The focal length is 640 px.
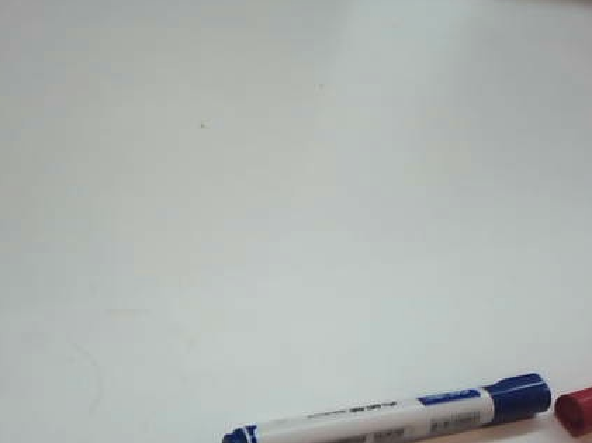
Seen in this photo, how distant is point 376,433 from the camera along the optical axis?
236 mm

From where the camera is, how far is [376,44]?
0.55 m

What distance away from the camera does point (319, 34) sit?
0.53 metres

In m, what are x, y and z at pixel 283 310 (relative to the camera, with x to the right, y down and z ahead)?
(-0.006, 0.040, 0.288)

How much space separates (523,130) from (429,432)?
0.31 metres

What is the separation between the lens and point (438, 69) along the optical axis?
0.54m

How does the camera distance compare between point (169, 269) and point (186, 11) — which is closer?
point (169, 269)

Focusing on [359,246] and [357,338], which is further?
[359,246]

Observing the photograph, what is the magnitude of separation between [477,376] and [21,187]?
230 millimetres

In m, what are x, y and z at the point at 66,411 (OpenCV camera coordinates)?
(-0.082, 0.068, 0.222)

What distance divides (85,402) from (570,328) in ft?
0.79

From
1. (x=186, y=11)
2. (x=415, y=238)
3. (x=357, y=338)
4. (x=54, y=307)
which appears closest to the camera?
(x=54, y=307)

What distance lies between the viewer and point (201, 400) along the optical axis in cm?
24.1

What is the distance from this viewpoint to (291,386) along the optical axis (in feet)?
0.84

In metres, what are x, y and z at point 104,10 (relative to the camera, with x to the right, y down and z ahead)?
(-0.140, -0.154, 0.466)

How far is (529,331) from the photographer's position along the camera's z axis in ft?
1.06

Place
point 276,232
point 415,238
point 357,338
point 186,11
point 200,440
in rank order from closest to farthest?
point 200,440 → point 357,338 → point 276,232 → point 415,238 → point 186,11

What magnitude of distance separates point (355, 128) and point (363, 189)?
67 millimetres

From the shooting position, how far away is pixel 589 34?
708mm

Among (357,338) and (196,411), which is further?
(357,338)

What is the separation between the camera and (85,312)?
257mm

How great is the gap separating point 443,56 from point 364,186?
23.3 centimetres

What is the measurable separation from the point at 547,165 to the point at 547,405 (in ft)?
0.76
